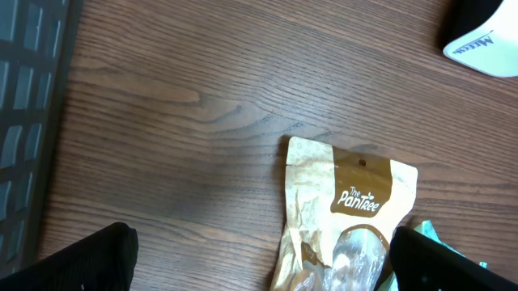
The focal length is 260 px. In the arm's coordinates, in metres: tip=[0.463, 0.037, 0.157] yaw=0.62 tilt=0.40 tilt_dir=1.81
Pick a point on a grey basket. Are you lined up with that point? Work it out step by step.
Grey basket: pixel (38, 21)
Where the gripper would land: (233, 166)
Offset right in the image ≈ -0.122 m
Offset up in the image ≈ 0.103 m
Image right, in the arm's axes = (cos(yaw), sin(yaw)) = (cos(0.62), sin(0.62)) = (0.814, 0.581)
Image up, in the arm's axes = (-sin(yaw), cos(yaw)) = (-0.581, 0.814)
Move = offset right × image right + offset up × image up = -0.122 × (0.814, 0.581) + 0.103 × (-0.581, 0.814) = (-0.159, 0.013) m
New position = tip + move = (0.463, 0.037) + (-0.159, 0.013) = (0.304, 0.050) m
Length of the move = √((-0.159)² + 0.013²) = 0.160 m
Lined up (within 0.02 m)? 0.160 ≥ 0.02, so no
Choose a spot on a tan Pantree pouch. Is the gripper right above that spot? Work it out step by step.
Tan Pantree pouch: pixel (351, 188)
Where the gripper would land: (233, 166)
Offset right in the image ≈ 0.103 m
Offset up in the image ≈ -0.016 m
Image right, in the arm's axes = (cos(yaw), sin(yaw)) = (cos(0.62), sin(0.62)) = (0.814, 0.581)
Image up, in the arm's axes = (-sin(yaw), cos(yaw)) = (-0.581, 0.814)
Move = offset right × image right + offset up × image up = 0.103 × (0.814, 0.581) + (-0.016) × (-0.581, 0.814) = (0.093, 0.047) m
New position = tip + move = (0.463, 0.037) + (0.093, 0.047) = (0.556, 0.084) m
Length of the move = √(0.093² + 0.047²) = 0.104 m
Lined up (within 0.02 m)? 0.104 ≥ 0.02, so no
